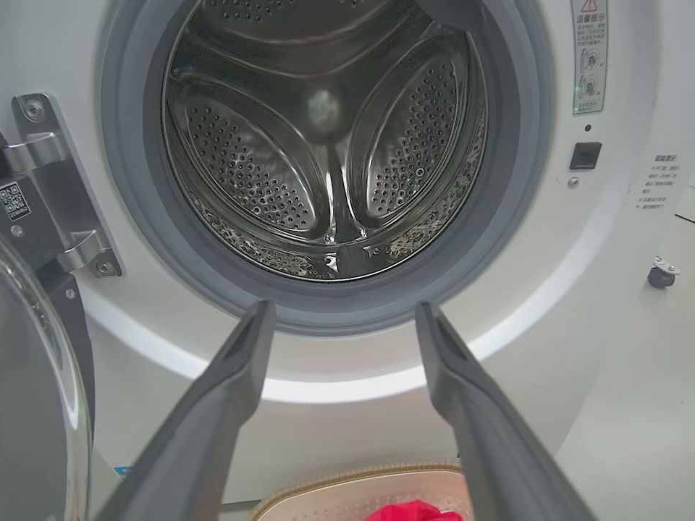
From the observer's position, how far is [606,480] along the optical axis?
47.2cm

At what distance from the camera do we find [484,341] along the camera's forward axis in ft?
1.136

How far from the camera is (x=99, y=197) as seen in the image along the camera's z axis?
0.259m

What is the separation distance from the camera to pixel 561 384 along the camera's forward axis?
0.378m

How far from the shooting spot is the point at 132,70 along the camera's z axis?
224 millimetres

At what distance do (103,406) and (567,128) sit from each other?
46.8 centimetres

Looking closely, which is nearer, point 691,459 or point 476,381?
point 476,381

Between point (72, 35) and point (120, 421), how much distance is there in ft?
1.079

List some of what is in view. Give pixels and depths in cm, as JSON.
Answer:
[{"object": "drum", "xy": [323, 145], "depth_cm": 59.1}, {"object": "hinge", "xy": [54, 188], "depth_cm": 24.0}]

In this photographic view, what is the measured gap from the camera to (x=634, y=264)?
1.001 feet

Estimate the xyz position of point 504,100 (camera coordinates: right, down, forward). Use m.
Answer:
(0.114, -0.116, 0.259)

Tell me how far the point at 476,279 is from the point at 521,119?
13.6cm

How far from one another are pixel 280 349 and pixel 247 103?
1.369ft

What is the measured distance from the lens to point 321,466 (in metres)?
0.402

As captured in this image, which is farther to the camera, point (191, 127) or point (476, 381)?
point (191, 127)

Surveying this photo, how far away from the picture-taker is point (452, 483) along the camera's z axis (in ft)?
1.187

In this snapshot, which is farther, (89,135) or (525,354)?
(525,354)

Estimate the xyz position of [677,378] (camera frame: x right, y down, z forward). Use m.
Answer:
(0.623, 0.221, 0.628)
